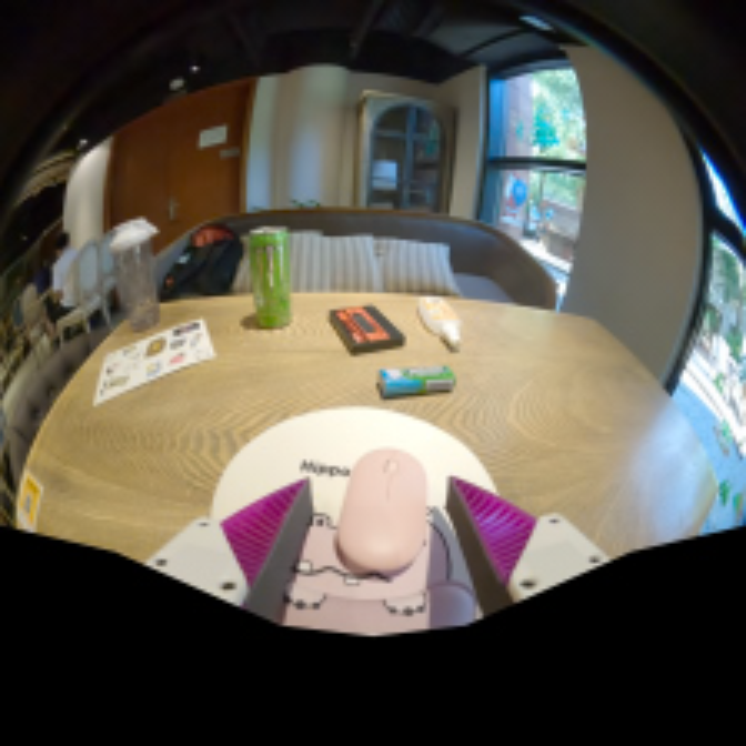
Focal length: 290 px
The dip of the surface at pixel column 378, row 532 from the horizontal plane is 2 degrees.
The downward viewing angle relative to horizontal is 36 degrees.
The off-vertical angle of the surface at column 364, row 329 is 90 degrees.
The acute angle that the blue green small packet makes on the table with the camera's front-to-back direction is 77 degrees.
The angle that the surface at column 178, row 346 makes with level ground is 0 degrees.
